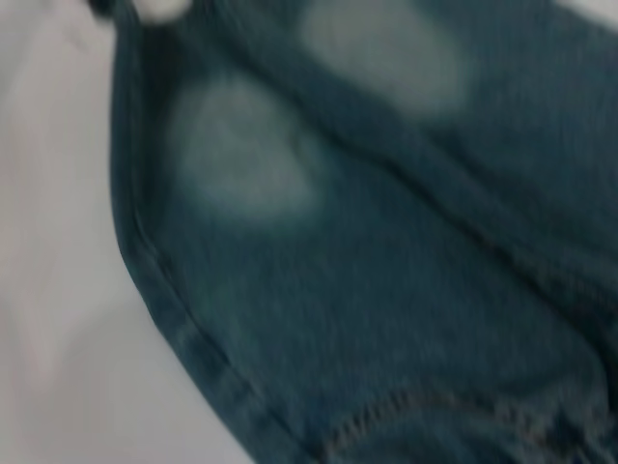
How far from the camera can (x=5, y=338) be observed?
0.362 m

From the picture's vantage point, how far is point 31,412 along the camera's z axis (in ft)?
1.091

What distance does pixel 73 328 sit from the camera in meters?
0.355

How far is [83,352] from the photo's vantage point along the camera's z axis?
13.60 inches

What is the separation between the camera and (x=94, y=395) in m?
0.330

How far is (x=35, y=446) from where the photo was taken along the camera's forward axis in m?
0.322

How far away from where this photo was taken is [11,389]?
0.343m
